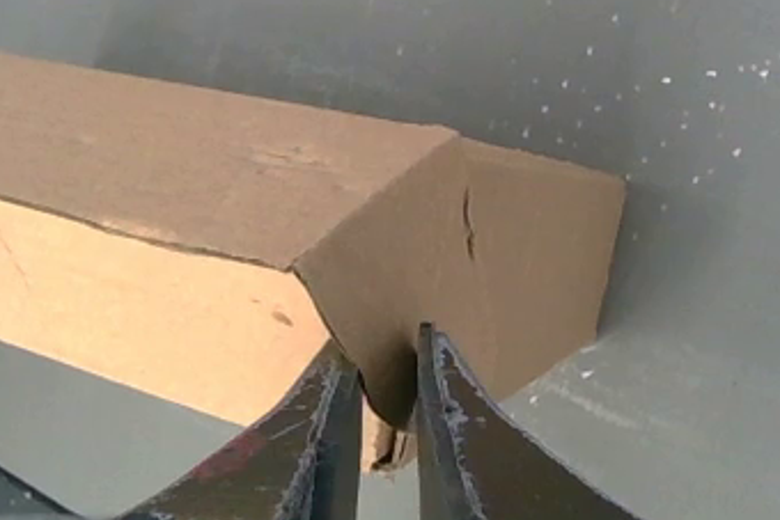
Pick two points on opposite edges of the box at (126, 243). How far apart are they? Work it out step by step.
Actual size ~ 6.8 cm
Edges: (104, 376), (154, 81)
Apparent size = sqrt((154 - 104)**2 + (376 - 81)**2) = 299 px
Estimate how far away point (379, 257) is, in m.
0.164
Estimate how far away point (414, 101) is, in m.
0.365
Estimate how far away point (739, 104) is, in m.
0.318
